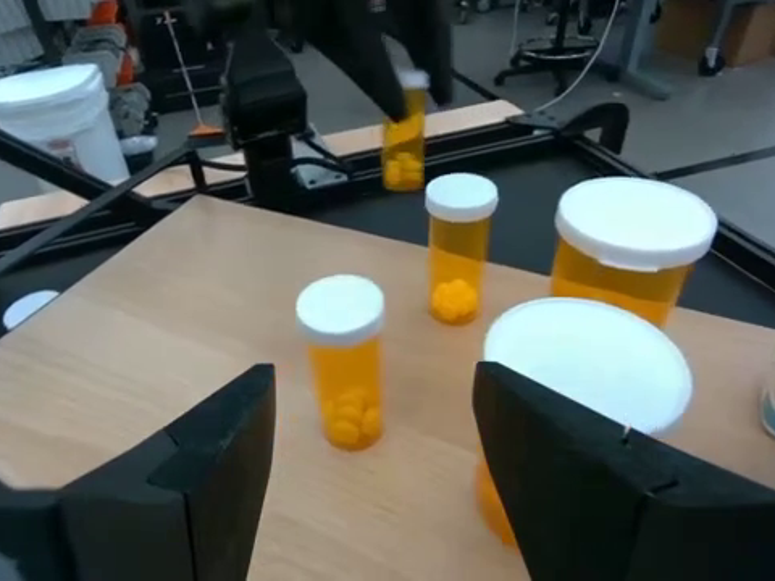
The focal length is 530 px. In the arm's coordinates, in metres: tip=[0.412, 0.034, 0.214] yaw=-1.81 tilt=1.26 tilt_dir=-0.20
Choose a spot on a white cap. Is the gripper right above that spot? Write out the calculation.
White cap: at (632, 220)
Where the gripper would land: (393, 554)
Gap right in the image ≈ 0.085 m
Gap up in the image ≈ 0.067 m
Image right, in the arm's axes = (cos(yaw), sin(yaw)) = (cos(-1.81), sin(-1.81)) = (-0.237, -0.972)
Image up, in the arm's axes = (-sin(yaw), cos(yaw)) = (0.972, -0.237)
Move = gap right × image right + gap up × image up = 0.085 × (-0.237, -0.972) + 0.067 × (0.972, -0.237) = (0.045, -0.098) m
New position = tip + move = (0.412, 0.034) + (0.045, -0.098) = (0.457, -0.064) m
Length of the move = √(0.045² + (-0.098)²) = 0.108 m
Lined up (within 0.02 m)? 0.108 ≥ 0.02, so no
